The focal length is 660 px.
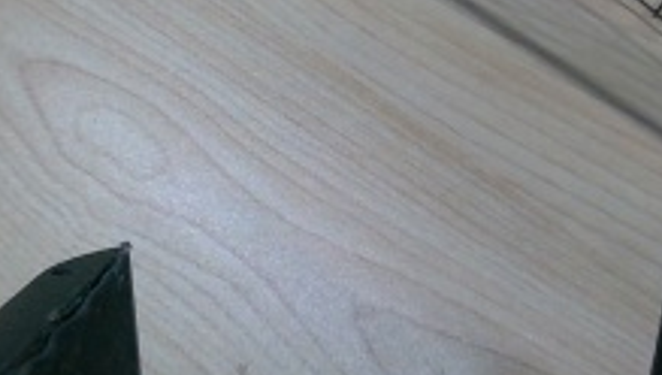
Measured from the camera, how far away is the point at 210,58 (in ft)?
0.524

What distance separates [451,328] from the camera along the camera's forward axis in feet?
0.434

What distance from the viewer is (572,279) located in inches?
5.41

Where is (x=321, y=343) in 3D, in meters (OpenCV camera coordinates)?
(-0.002, 0.031, 0.131)

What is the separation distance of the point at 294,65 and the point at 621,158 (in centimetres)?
7.9

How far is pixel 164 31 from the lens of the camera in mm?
163

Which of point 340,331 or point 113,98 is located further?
point 113,98

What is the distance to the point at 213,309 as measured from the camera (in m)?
0.133

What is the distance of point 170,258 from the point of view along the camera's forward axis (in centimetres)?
13.8

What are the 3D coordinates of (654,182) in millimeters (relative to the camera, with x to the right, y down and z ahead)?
(73, -1, 148)

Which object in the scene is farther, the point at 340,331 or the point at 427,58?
the point at 427,58

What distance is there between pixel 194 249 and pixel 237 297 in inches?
0.56

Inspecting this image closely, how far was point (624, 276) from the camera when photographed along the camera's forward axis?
0.453 ft

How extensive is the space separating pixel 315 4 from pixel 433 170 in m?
0.053

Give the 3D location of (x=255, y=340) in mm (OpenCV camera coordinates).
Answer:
(-15, 31, 131)

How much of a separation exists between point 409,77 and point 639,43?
59mm

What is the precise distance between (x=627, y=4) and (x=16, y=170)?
15.3 cm

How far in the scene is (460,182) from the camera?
147mm

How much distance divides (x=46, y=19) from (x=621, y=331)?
0.493 feet

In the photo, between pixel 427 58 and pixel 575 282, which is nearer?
pixel 575 282

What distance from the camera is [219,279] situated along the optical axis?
13.6 cm
